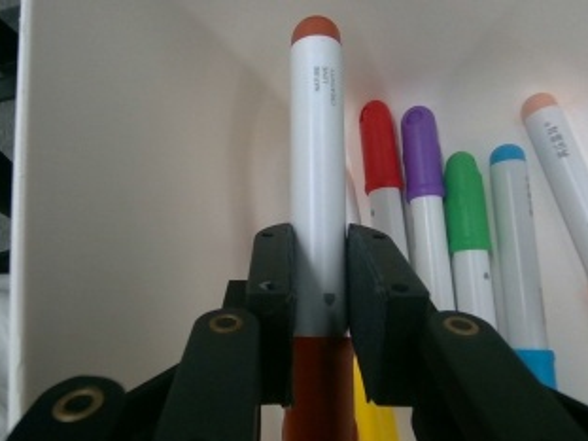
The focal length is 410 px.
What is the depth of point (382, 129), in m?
0.192
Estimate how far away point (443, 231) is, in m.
0.177
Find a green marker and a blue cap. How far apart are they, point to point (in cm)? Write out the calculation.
Green marker: pixel (466, 203), depth ~ 17.5 cm
Blue cap: pixel (537, 358), depth ~ 15.7 cm
Offset in the image plane ~ 6.4 cm
Depth offset = 17.5 - 15.7 = 1.8 cm
Total distance = sqrt(offset in the image plane**2 + depth offset**2) = sqrt(6.4**2 + 1.8**2) = 6.6 cm
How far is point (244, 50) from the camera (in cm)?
15.9
